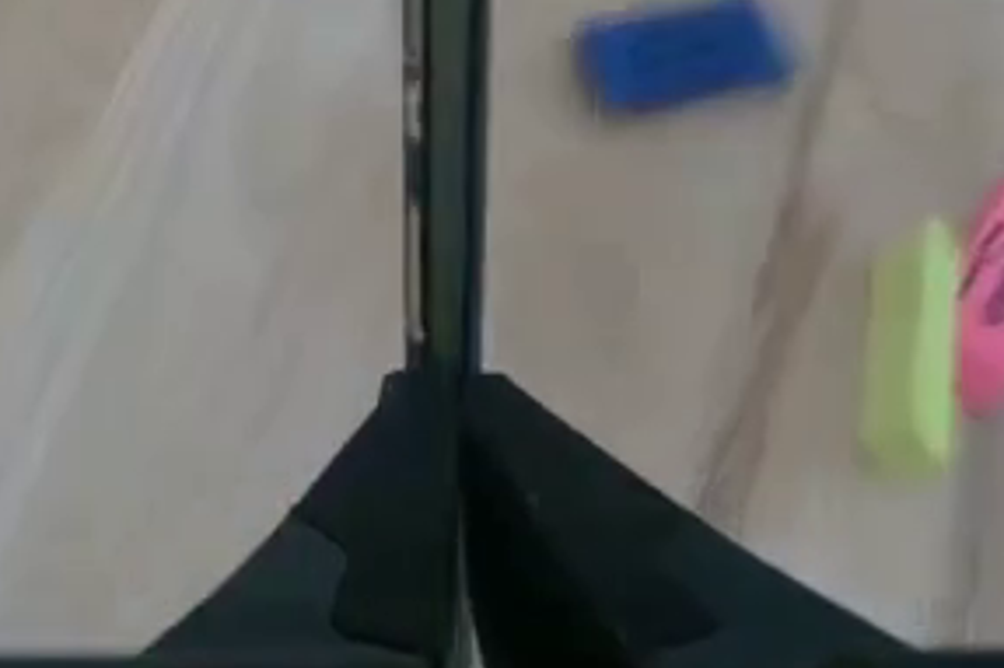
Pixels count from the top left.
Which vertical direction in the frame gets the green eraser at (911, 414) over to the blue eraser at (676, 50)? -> up
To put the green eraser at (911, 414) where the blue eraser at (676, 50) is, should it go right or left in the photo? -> left
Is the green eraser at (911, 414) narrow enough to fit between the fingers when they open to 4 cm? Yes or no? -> yes
